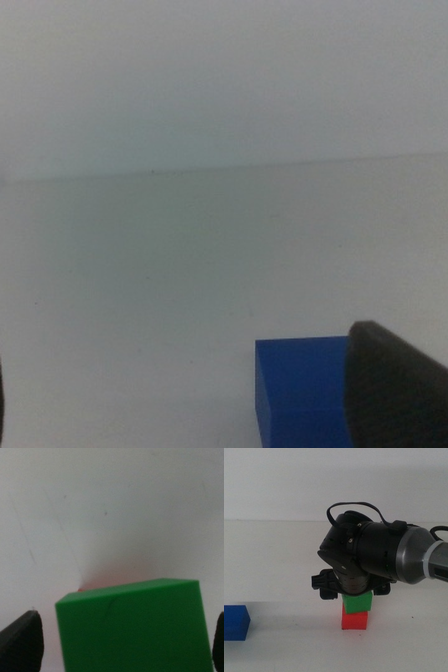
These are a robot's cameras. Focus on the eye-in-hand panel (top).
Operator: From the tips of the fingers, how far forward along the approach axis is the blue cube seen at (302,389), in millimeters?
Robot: The blue cube seen at (302,389) is 128 mm ahead.
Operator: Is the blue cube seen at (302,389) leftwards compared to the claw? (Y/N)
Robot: N.
